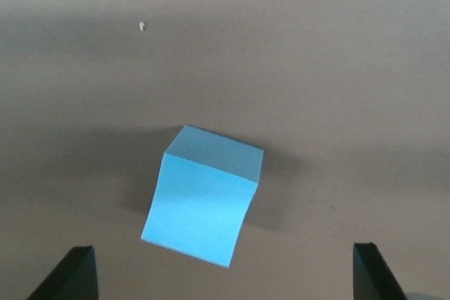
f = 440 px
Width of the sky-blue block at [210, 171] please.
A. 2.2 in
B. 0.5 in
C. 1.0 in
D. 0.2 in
A. 2.2 in
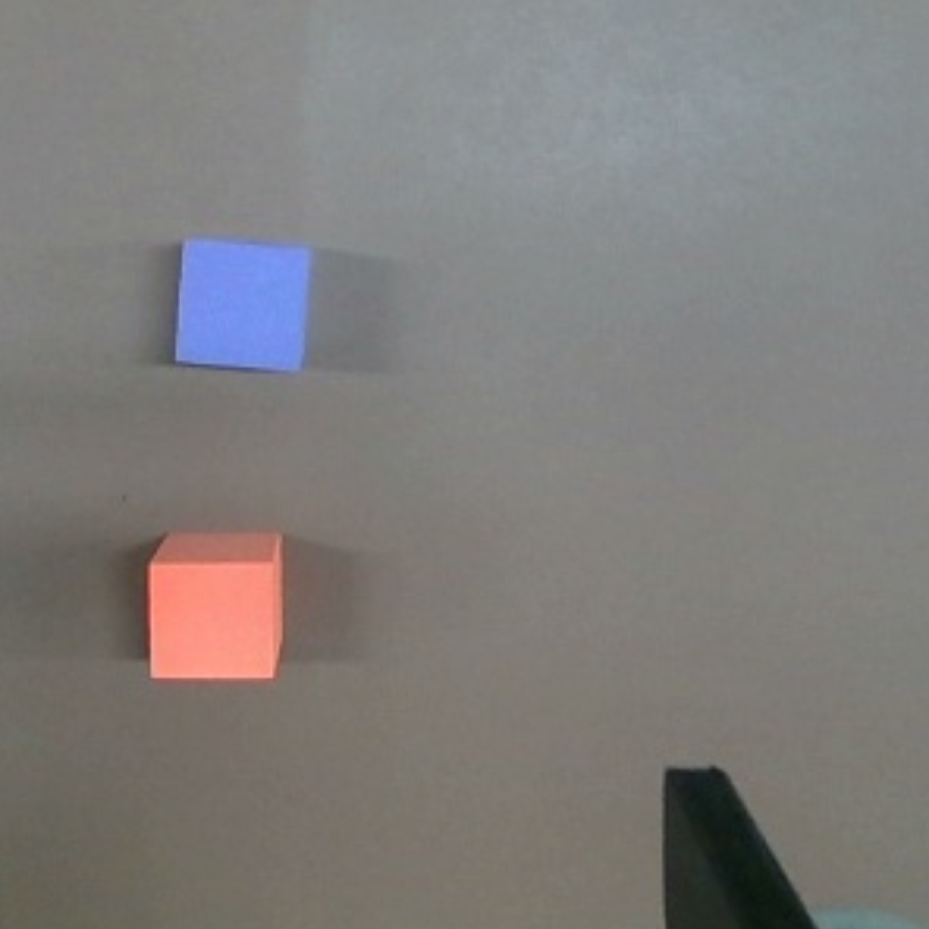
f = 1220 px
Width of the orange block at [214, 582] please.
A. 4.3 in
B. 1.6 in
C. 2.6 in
C. 2.6 in
